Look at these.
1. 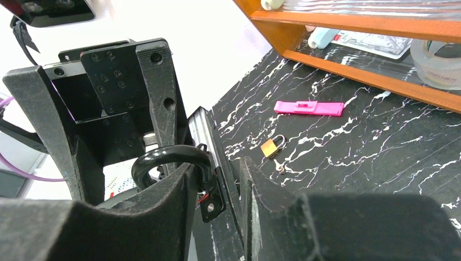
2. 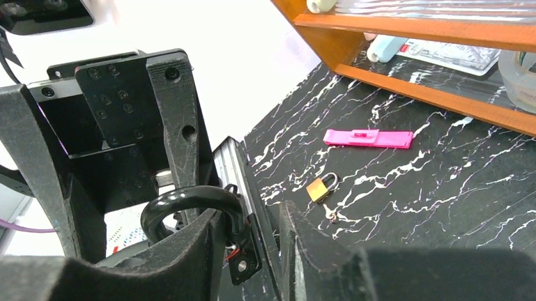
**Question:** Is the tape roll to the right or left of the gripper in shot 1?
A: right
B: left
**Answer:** A

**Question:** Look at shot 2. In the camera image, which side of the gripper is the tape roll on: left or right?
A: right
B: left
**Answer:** A

